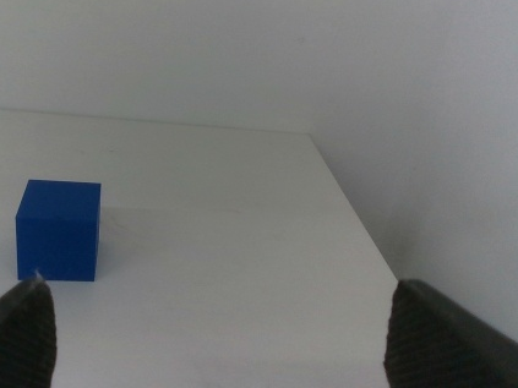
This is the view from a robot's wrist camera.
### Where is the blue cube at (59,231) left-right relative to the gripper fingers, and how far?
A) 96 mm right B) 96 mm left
B

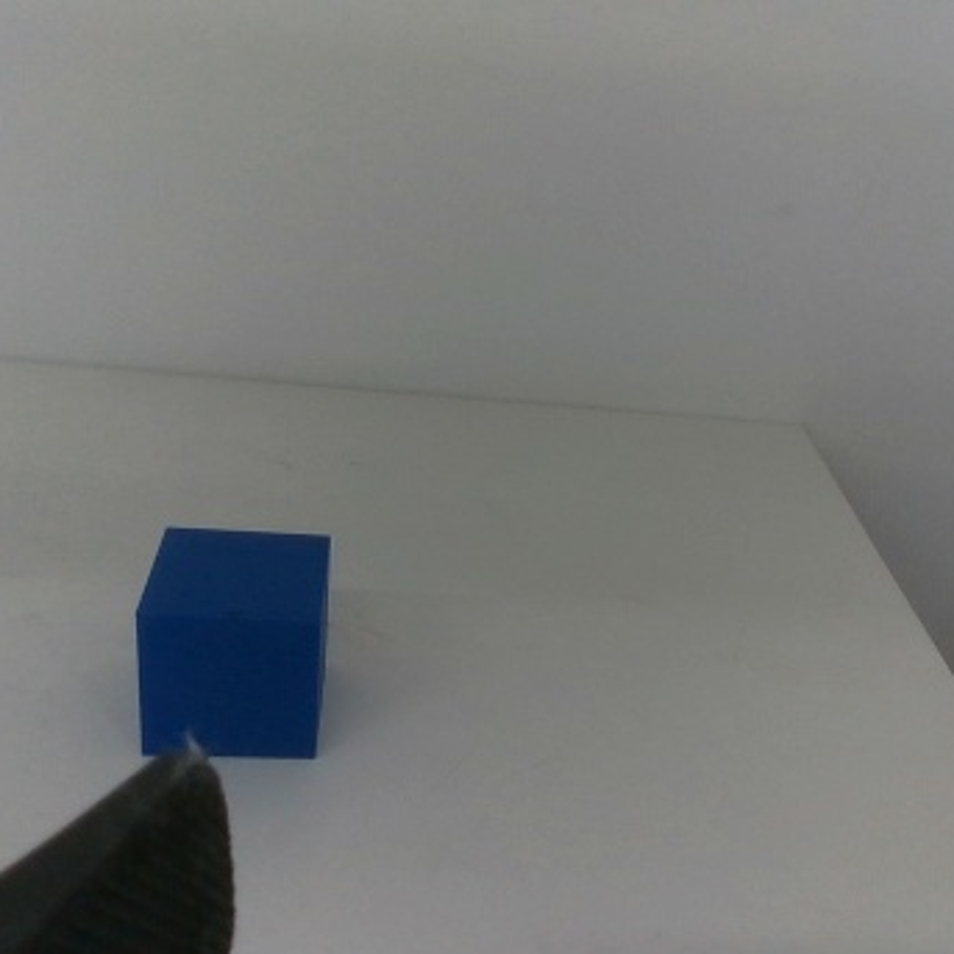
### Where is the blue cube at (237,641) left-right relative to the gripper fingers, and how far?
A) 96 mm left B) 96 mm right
A

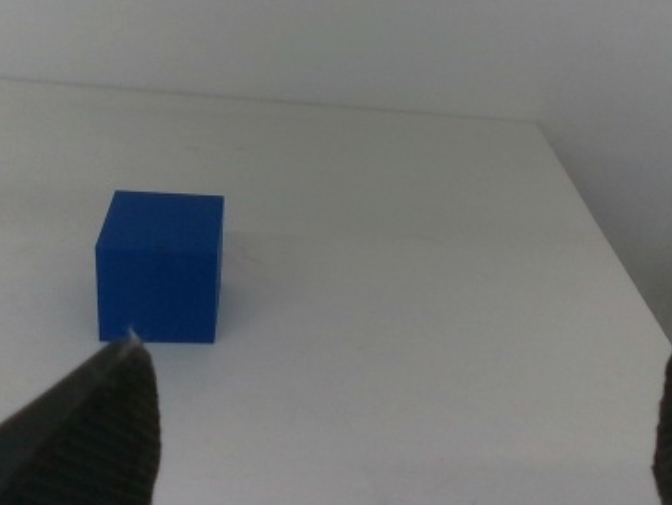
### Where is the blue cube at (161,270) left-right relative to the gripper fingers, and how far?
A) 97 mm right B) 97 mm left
B

